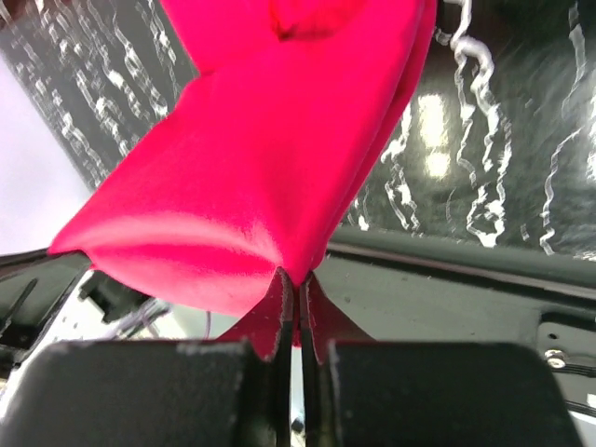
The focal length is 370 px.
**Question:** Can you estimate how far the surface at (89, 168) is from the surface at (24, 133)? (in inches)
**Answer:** I get 5.5 in.

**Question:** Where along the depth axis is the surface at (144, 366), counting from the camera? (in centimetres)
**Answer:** The depth is 3.2 cm.

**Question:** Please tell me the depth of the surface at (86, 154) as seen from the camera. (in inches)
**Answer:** I'd say 24.5 in.

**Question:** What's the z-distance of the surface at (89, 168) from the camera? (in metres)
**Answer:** The depth is 0.652 m.

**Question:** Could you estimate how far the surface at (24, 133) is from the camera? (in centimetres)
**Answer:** Roughly 65.9 cm.

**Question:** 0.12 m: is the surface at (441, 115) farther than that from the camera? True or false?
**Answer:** True.

